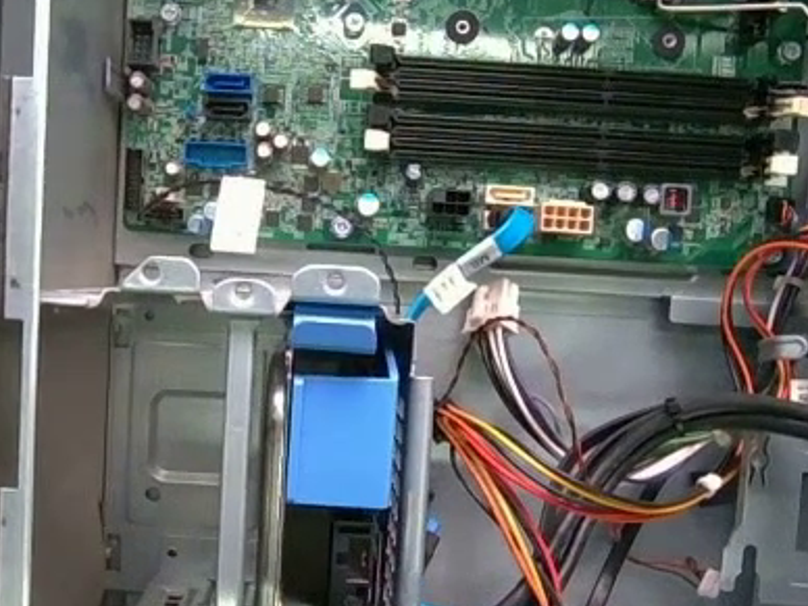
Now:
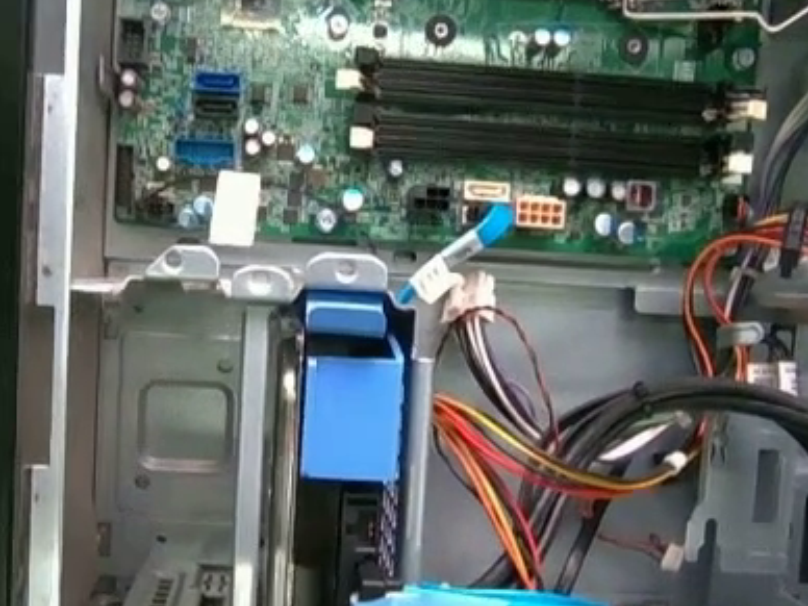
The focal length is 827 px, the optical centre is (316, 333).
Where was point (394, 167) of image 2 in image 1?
[412, 171]
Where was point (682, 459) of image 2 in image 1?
[717, 481]
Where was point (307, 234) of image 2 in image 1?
[321, 240]
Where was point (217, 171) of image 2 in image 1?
[223, 176]
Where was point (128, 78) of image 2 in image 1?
[136, 80]
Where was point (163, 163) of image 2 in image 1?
[172, 167]
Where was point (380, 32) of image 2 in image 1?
[398, 30]
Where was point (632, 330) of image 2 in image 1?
[666, 341]
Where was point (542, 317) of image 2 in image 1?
[570, 327]
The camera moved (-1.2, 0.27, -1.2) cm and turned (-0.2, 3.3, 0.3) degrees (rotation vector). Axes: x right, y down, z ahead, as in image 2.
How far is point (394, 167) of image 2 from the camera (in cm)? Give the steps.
Same point in image 1: (412, 171)
Lens distortion: small
With the camera's turn undone = (412, 171) rotated by (0.2, -3.3, -0.3) degrees = (363, 168)
Shift in x = 363 − 394 = -31 px
Pixels from centre = 363 − 316 = 47 px
Depth = (focal length × move right − pixels from centre × move ahead) ÷ shift = (827 × (-1.2) − 47 × (-1.2)) ÷ (-31) = (-992.4 − (-56.4)) ÷ (-31) = -936 ÷ (-31) = 30.2 cm
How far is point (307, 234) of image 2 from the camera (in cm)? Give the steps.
Same point in image 1: (321, 240)
Lens distortion: small
With the camera's turn undone = (321, 240) rotated by (0.2, -3.3, -0.3) degrees = (273, 237)
Shift in x = 273 − 307 = -34 px
Pixels from centre = 273 − 316 = -43 px
Depth = (focal length × move right − pixels from centre × move ahead) ÷ shift = (827 × (-1.2) − (-43) × (-1.2)) ÷ (-34) = (-992.4 − 51.6) ÷ (-34) = -1044 ÷ (-34) = 30.7 cm
